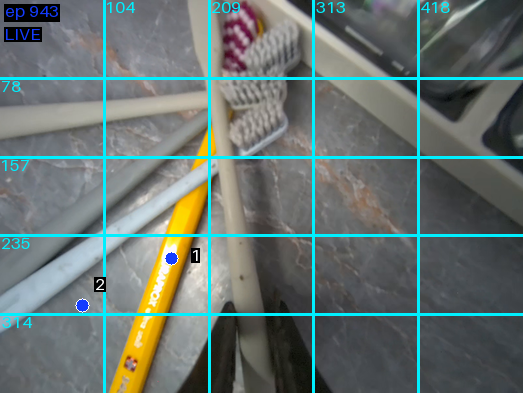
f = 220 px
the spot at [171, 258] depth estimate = 9.4 cm
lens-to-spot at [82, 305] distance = 10.7 cm
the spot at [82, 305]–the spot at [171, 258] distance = 5.8 cm
